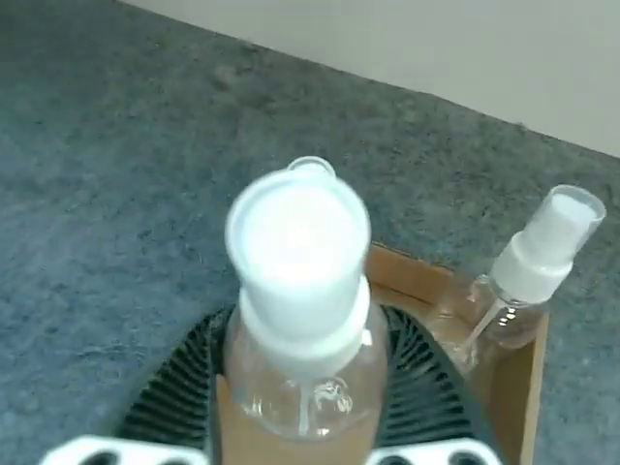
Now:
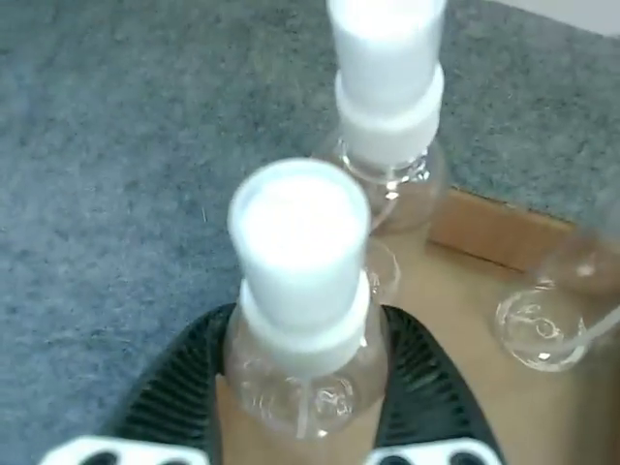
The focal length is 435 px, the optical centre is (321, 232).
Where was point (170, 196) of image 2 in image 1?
[174, 243]
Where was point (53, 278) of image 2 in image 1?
[83, 306]
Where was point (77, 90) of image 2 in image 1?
[100, 157]
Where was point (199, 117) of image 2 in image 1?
[197, 181]
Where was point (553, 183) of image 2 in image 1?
[462, 238]
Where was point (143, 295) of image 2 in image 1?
[154, 320]
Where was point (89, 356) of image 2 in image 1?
[111, 366]
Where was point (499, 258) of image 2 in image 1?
[418, 294]
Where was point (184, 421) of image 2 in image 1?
on the gripper
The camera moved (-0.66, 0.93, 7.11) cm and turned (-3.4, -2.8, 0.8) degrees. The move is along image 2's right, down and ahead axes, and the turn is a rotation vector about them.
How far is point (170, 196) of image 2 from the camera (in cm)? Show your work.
In image 1: (174, 243)
Lens distortion: small
Corrected for the turn = (174, 243) rotated by (3.4, 2.8, -0.8) degrees = (197, 219)
Shift in x = 197 − 170 = 27 px
Pixels from centre = 197 − 321 = -124 px
Depth = (focal length × move right − pixels from centre × move ahead) / shift = (435 × (-0.66) − (-124) × 7.11) / 27 = (-287.1 − (-881.64)) / 27 = 594.54 / 27 = 22.0 cm
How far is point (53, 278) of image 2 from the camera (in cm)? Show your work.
In image 1: (83, 306)
Lens distortion: small
Corrected for the turn = (83, 306) rotated by (3.4, 2.8, -0.8) degrees = (113, 281)
Shift in x = 113 − 53 = 60 px
Pixels from centre = 113 − 321 = -208 px
Depth = (focal length × move right − pixels from centre × move ahead) / shift = (435 × (-0.66) − (-208) × 7.11) / 60 = (-287.1 − (-1478.88)) / 60 = 1191.78 / 60 = 19.9 cm
